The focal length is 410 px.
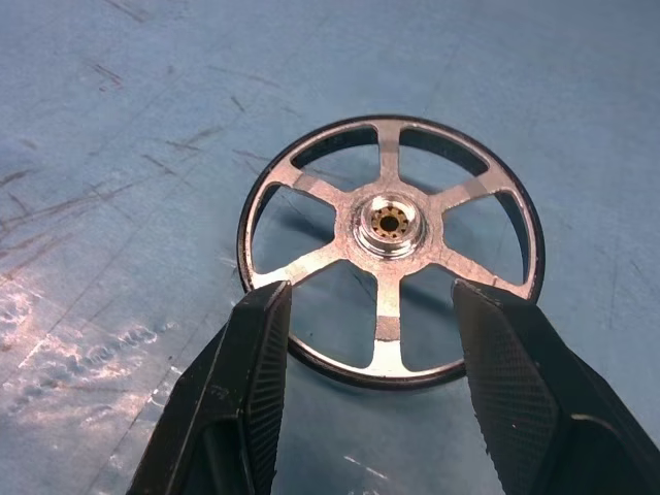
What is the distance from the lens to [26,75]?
172 mm

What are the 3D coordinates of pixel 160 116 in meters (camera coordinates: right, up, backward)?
(-0.068, 0.055, -0.166)

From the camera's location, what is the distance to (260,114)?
6.77 inches

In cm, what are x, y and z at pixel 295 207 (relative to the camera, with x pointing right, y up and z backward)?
(-1.1, 1.5, -15.0)

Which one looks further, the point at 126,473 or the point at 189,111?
the point at 189,111

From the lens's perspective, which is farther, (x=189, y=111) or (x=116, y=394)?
(x=189, y=111)

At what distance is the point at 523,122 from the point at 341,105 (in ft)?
0.284

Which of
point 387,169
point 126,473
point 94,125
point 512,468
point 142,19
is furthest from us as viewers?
point 142,19

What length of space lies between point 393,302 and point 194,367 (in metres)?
0.060

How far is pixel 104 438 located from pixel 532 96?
22.5cm

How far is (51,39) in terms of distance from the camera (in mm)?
185

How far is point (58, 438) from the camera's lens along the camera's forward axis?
4.16 inches

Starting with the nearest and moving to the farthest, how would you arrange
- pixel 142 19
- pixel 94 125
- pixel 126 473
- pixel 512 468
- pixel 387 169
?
pixel 512 468
pixel 126 473
pixel 387 169
pixel 94 125
pixel 142 19

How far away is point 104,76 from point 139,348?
0.412 ft

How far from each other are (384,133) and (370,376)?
0.075 meters

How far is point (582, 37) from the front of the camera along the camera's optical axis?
232mm

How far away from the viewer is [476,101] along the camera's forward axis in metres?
0.194

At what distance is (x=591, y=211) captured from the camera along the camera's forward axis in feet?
0.547

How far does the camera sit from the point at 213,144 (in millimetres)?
161

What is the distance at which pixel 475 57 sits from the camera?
0.211 m

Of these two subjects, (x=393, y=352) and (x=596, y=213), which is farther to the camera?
(x=596, y=213)

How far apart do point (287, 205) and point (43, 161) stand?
3.63 inches

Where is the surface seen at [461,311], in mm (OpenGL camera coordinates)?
(35, -16, -104)
